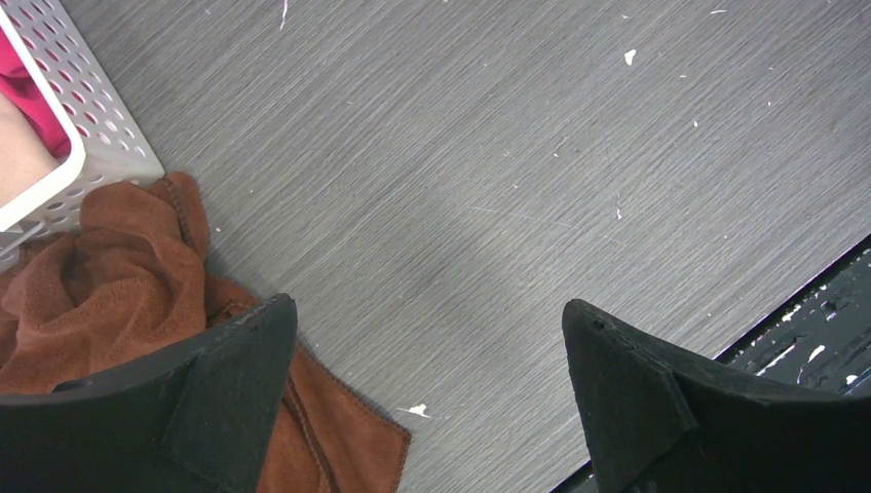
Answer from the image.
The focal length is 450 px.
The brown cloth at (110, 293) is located 20 cm from the end effector's fingertips.
